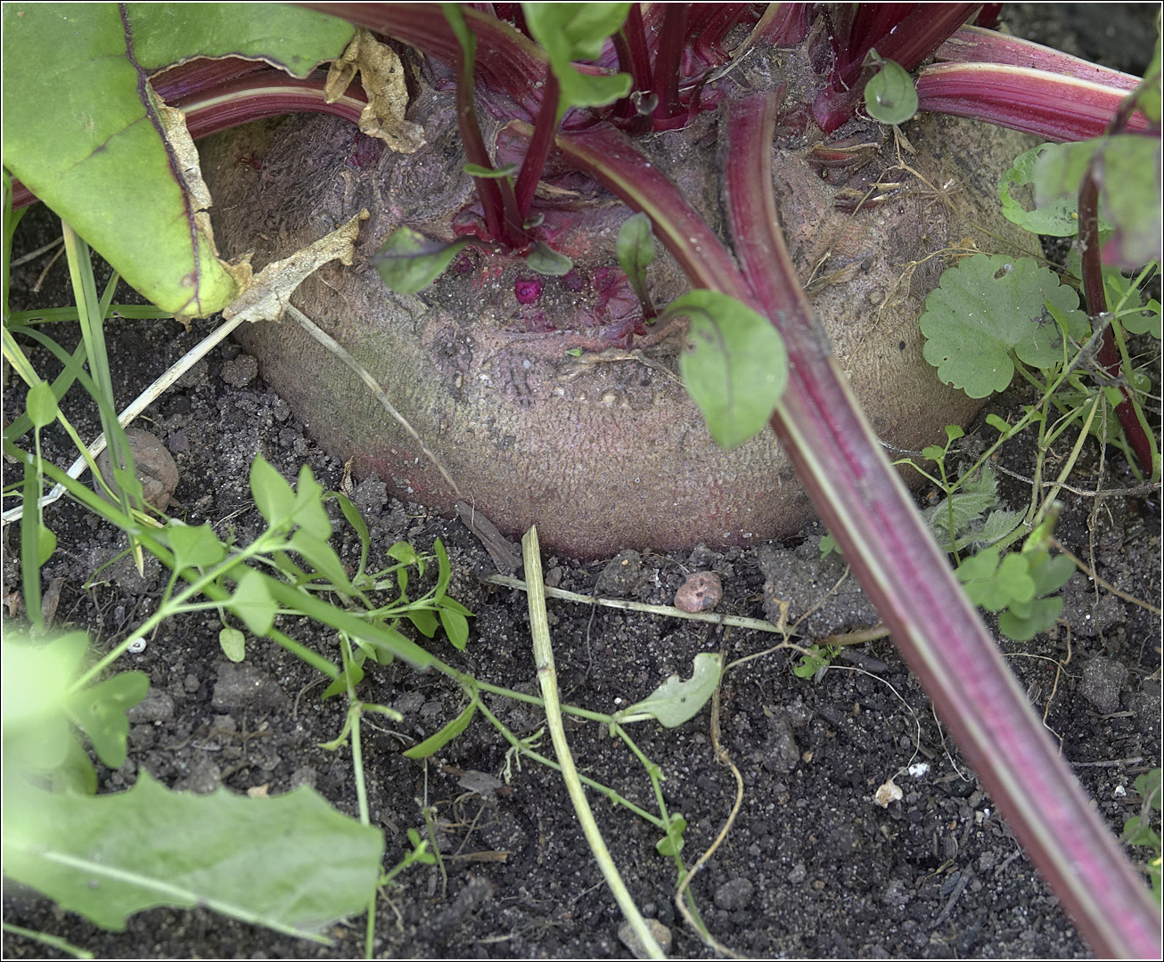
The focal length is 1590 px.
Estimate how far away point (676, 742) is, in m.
0.272
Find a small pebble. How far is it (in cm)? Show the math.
Pixel: (144, 468)
Endpoints: (106, 448), (176, 487)
Apparent span = √((176 - 106)² + (487 - 448)²) = 80 px
Physical span ≈ 1.5 cm
Depth = focal length × physical span / apparent span = 1590 × 1.5 / 80 = 29.8 cm
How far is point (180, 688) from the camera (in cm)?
26.3
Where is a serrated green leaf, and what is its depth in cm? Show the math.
Pixel: (995, 322)
Endpoints: (923, 350), (1073, 291)
Apparent span = √((1073 - 923)² + (350 - 291)²) = 161 px
Physical span ≈ 2.9 cm
Depth = focal length × physical span / apparent span = 1590 × 2.9 / 161 = 28.6 cm
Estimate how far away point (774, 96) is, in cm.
27.1
